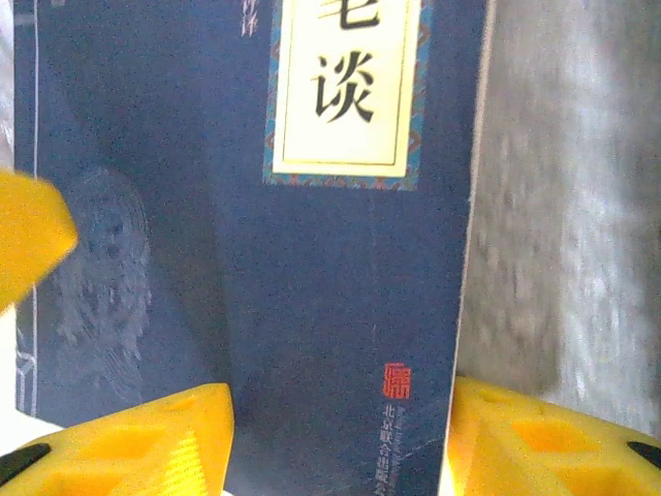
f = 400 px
the dark blue booklet lateral position vs fingertips (centimetres; count right as positive) = -1.7
jaw alignment to the yellow label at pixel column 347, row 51 (centimetres; use signs: + is right and up) = (+0.2, +7.3)
TCP to the dark blue booklet along tool axis (centimetres) = 1.9
Cam view up-or-down from the gripper axis for the dark blue booklet = up
